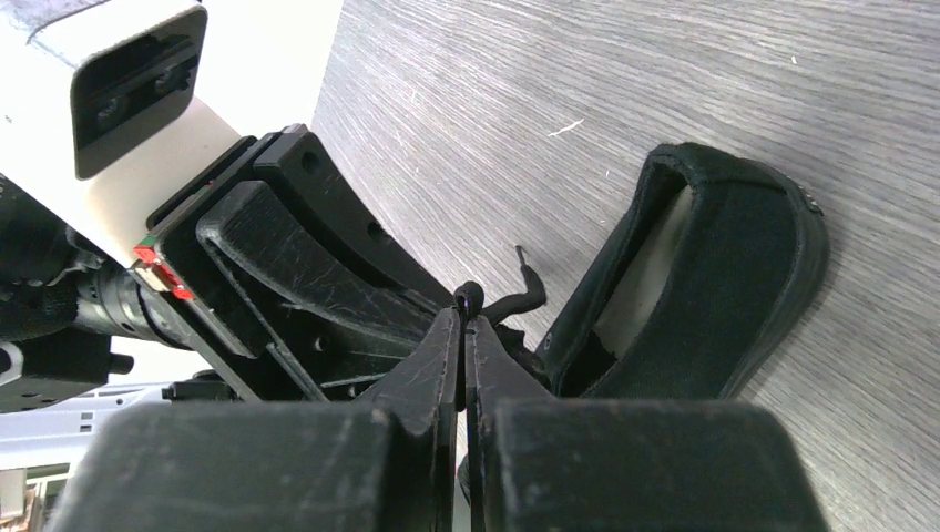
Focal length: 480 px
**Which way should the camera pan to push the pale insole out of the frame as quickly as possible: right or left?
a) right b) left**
b) left

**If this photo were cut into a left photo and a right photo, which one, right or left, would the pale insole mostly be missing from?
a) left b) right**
a) left

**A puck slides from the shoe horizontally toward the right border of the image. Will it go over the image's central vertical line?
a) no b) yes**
a) no

